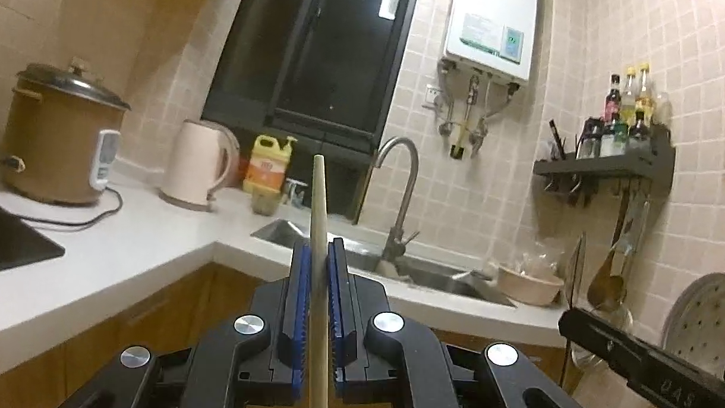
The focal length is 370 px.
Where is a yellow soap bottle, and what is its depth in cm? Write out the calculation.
Location: (265, 165)
Edge pixels: (262, 188), (275, 139)
Apparent size = √((275 − 262)² + (188 − 139)²) = 51 px
Real size ≈ 19.2 cm
Distance = focal length × real size ÷ apparent size = 370 × 19.2 ÷ 51 = 139.3 cm
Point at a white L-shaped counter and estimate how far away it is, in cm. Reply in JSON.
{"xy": [142, 263], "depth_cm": 48.0}
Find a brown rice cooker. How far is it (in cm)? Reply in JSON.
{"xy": [65, 138], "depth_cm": 54.0}
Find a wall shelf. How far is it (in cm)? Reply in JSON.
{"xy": [612, 162], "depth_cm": 65.8}
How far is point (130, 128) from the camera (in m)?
1.126
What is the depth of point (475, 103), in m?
1.235
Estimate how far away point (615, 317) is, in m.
0.612
